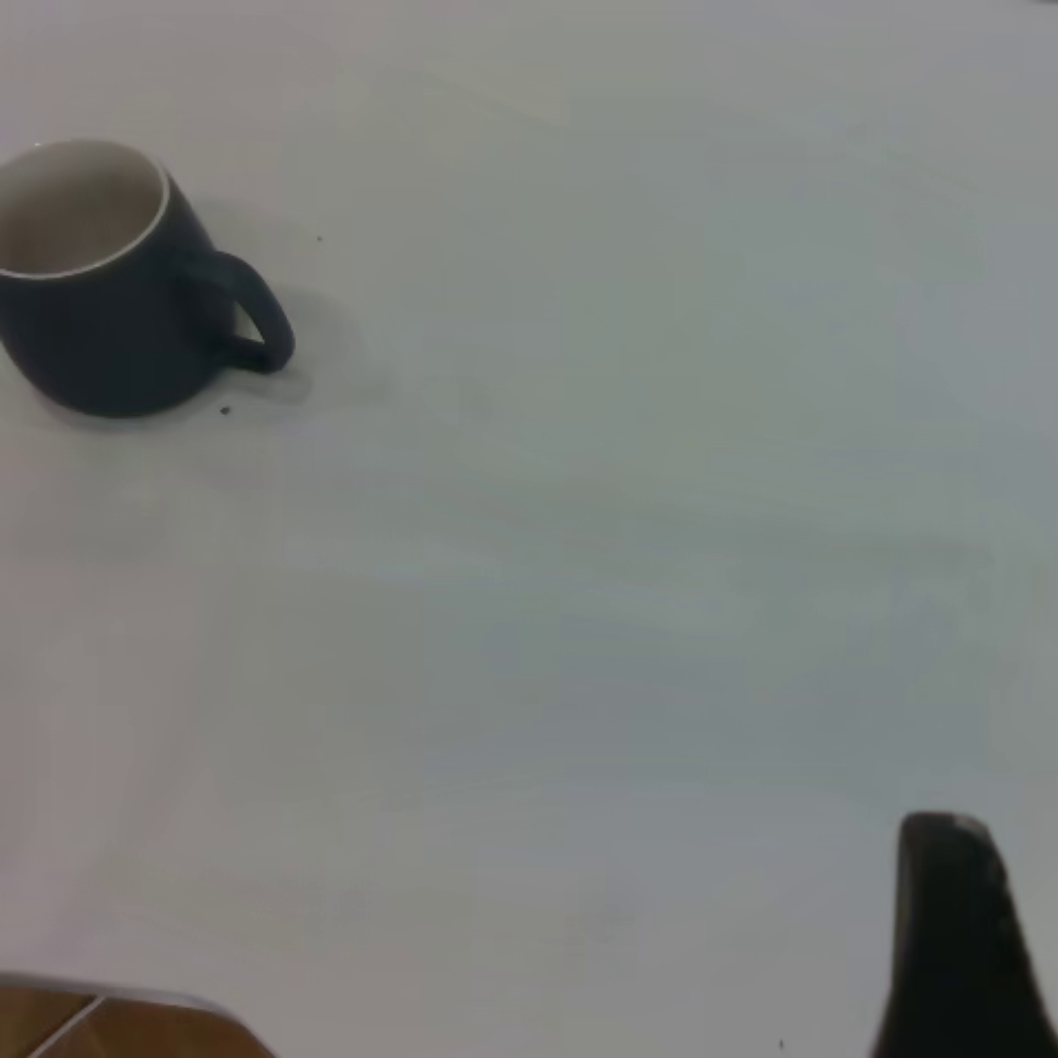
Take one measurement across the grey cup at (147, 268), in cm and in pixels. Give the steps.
Real size ≈ 10.3 cm
Opposite edges: (147, 157), (147, 415)
Size in the image = 415 - 157 = 258 px
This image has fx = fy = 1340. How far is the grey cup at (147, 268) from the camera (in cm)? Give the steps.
Distance = focal length · real size / size in the image = 1340 · 10.3 / 258 = 53.5 cm
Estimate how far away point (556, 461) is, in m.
0.548
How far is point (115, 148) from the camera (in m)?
0.521
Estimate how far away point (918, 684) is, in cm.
49.9
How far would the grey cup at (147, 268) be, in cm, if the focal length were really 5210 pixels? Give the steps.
Distance = focal length · real size / size in the image = 5210 · 10.3 / 258 = 208.0 cm
